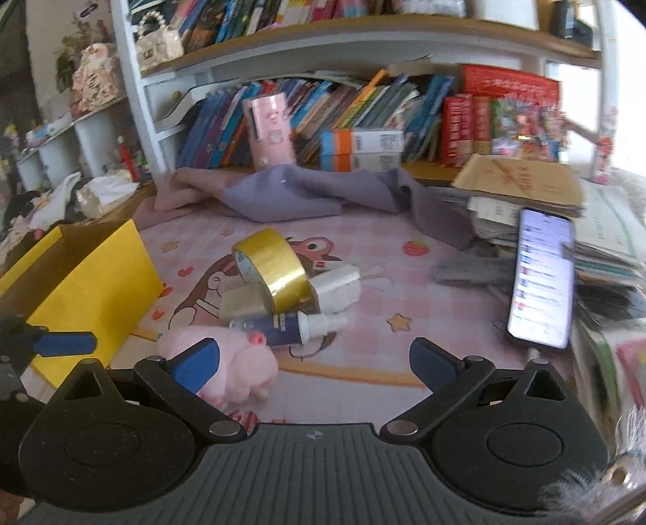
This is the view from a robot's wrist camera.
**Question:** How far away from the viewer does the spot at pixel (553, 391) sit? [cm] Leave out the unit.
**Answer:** 6.1

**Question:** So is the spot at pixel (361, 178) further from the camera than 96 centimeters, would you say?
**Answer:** no

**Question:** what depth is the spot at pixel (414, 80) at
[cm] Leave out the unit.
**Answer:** 47.8

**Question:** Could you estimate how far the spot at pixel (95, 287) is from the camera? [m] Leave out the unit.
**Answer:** 0.277

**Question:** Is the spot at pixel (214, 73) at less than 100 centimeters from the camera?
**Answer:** yes

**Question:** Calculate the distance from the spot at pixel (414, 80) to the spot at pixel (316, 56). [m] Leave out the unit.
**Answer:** 0.258

